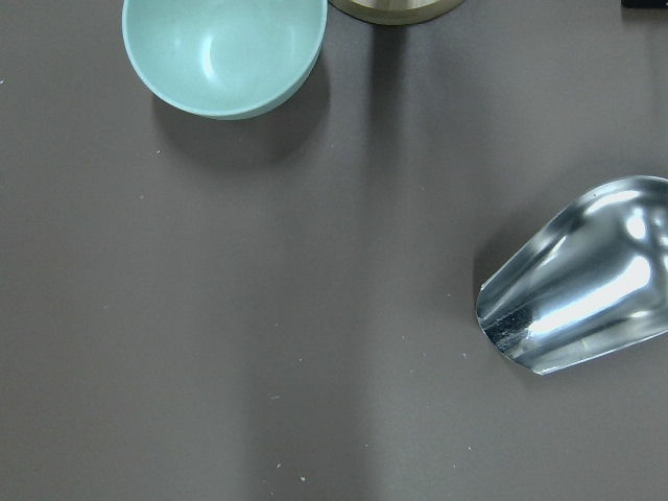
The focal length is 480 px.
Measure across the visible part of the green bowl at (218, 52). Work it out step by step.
True size ≈ 12.1 cm
Edge pixels: (129, 60), (316, 60)
Apparent size = 316 - 129 = 187 px
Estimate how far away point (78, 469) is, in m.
0.36
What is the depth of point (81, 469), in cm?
35.6
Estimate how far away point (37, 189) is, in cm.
37.3
